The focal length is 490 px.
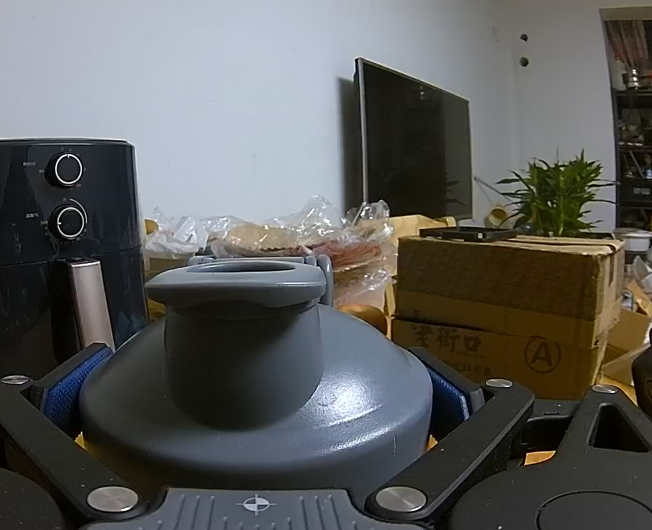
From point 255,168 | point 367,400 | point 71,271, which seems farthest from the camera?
point 255,168

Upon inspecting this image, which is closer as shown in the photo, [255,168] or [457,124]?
[255,168]

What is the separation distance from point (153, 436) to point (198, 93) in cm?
114.1

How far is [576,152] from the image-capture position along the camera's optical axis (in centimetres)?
282.8

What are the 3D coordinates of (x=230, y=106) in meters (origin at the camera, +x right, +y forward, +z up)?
(-0.236, 1.185, 0.404)

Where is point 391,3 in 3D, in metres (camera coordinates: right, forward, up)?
(0.292, 1.750, 1.033)

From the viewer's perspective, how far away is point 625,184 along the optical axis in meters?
2.809

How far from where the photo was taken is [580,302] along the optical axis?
401 mm

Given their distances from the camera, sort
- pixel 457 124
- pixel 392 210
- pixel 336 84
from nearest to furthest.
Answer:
pixel 336 84
pixel 392 210
pixel 457 124

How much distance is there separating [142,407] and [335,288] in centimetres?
54.7

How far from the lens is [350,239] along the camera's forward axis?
0.623m

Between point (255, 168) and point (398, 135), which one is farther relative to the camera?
point (398, 135)

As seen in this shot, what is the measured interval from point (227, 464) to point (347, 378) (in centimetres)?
2.9

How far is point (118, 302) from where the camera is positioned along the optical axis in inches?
20.72

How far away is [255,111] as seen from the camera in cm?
125.3

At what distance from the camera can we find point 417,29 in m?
1.921

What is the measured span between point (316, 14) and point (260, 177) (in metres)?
0.596

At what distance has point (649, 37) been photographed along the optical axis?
2590mm

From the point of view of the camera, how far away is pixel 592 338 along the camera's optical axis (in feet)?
1.305

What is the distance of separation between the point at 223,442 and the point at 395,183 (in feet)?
5.380

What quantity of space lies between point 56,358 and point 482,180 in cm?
240.5

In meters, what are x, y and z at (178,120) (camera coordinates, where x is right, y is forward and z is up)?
(-0.338, 1.065, 0.337)

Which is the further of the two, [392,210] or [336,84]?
[392,210]
